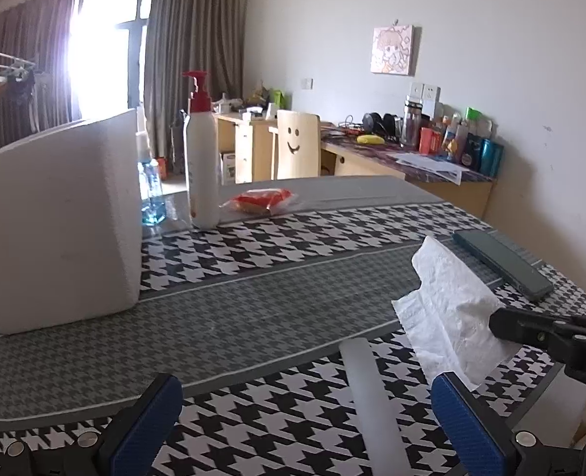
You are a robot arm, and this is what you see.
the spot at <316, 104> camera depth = 211 centimetres
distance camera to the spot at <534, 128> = 82 centimetres
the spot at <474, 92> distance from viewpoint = 102 centimetres
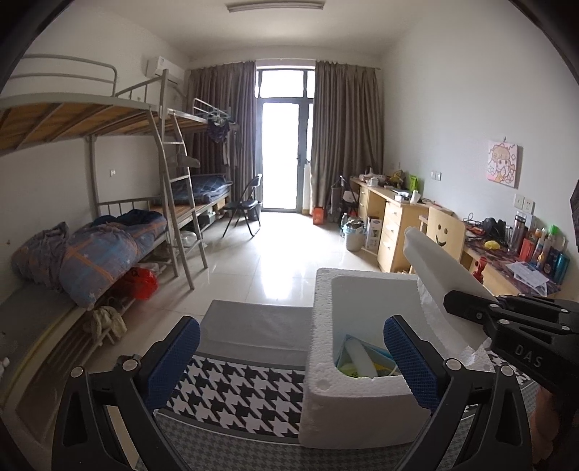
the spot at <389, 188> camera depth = 241 centimetres
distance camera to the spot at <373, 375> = 22 centimetres
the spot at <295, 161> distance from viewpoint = 357 centimetres
